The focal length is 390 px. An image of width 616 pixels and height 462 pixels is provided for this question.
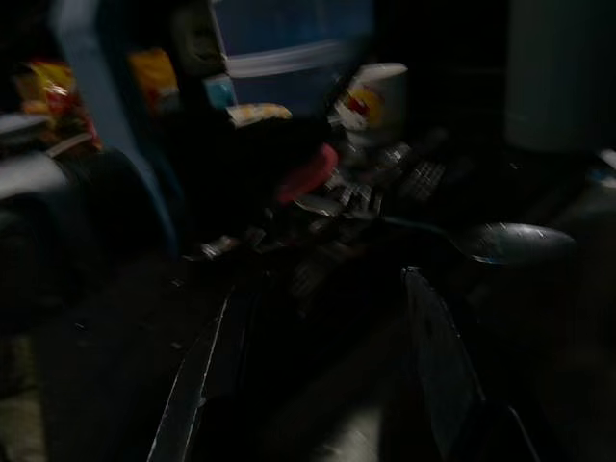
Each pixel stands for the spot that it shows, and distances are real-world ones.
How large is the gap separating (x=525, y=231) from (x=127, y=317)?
288 millimetres

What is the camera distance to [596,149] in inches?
14.06

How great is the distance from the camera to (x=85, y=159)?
0.148 meters

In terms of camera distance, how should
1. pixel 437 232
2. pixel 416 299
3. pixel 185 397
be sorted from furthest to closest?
pixel 437 232, pixel 416 299, pixel 185 397

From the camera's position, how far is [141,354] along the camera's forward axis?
8.77 inches

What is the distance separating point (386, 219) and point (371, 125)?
204 millimetres

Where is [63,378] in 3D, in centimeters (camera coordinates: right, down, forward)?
(-13.8, 8.8, 21.6)

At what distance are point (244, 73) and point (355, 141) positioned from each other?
196 mm

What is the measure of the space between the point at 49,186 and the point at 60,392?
13.4cm

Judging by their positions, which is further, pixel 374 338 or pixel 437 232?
pixel 437 232

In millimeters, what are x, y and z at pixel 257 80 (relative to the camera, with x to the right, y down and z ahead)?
(-72, -201, 547)

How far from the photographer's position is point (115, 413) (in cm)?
19.0

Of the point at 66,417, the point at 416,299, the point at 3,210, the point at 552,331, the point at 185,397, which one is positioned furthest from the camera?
the point at 552,331

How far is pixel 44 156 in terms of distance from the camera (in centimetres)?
14.4

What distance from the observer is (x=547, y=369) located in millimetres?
208

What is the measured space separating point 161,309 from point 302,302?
0.098 meters

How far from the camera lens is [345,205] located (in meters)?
0.311

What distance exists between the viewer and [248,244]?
305mm

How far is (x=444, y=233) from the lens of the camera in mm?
286

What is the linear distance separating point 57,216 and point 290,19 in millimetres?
496

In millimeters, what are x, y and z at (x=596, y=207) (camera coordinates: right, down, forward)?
(249, -13, 334)

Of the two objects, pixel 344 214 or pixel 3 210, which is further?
pixel 344 214

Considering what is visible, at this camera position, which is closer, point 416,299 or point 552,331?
point 416,299
